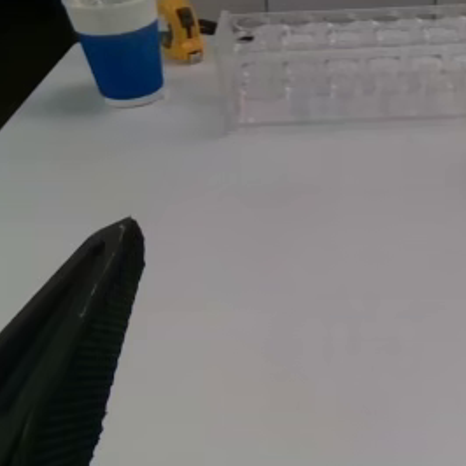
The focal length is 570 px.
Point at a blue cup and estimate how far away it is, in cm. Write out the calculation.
Pixel: (114, 27)
Endpoints: (88, 58), (158, 31)
Size in the image = sqrt((158 - 88)^2 + (58 - 31)^2) = 75 px
Physical size ≈ 6.4 cm
Depth = focal length * physical size / size in the image = 570 * 6.4 / 75 = 48.6 cm
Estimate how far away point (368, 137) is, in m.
0.451
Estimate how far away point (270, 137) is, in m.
0.459
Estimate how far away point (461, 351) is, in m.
0.286
